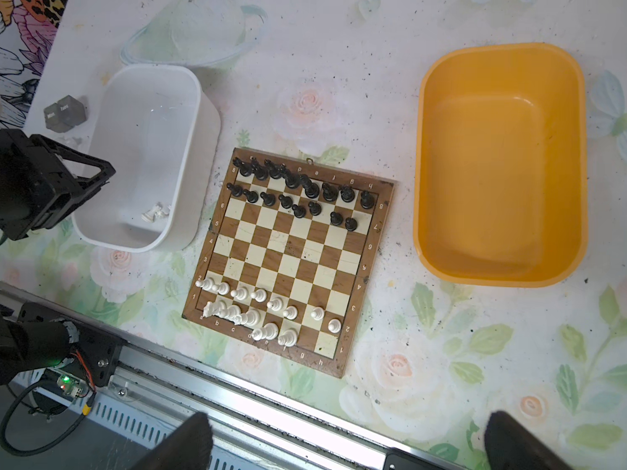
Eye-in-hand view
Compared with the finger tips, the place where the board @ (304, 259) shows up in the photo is higher.
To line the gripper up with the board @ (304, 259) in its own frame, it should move 5.4 cm to the left and 7.3 cm down.
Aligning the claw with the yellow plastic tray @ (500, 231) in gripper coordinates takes 18.9 cm to the right and 3.2 cm down.
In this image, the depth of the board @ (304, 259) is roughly 37.2 cm.
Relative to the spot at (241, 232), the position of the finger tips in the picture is lower.
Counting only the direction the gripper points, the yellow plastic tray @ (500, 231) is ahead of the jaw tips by 26.1 cm.
